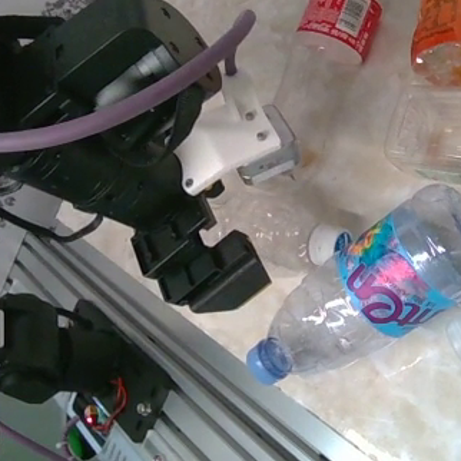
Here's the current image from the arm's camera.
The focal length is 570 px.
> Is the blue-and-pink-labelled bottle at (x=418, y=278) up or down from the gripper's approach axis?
Down.
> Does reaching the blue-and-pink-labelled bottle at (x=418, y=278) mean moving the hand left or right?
Right.
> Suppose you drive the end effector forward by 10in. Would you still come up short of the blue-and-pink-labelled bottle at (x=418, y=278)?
No.
